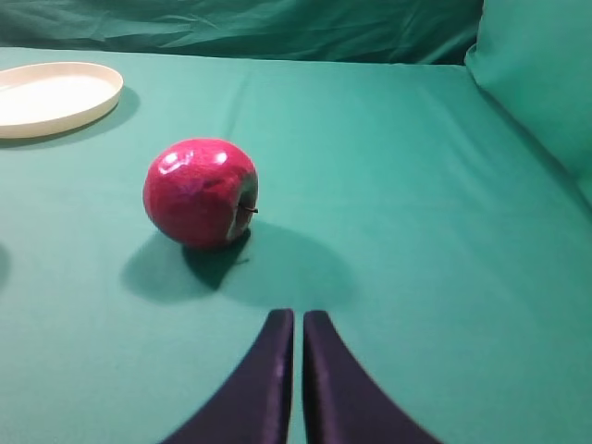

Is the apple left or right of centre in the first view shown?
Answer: left
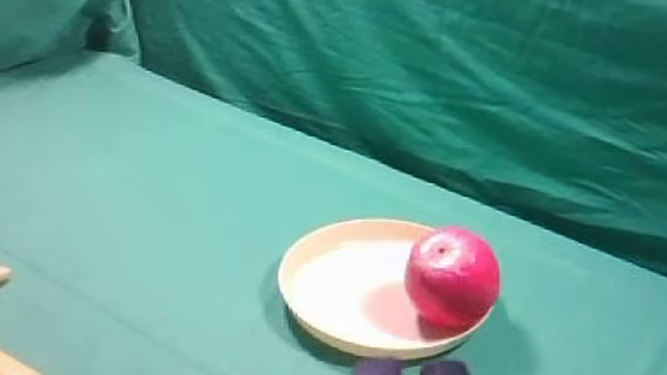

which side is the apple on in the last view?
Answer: right
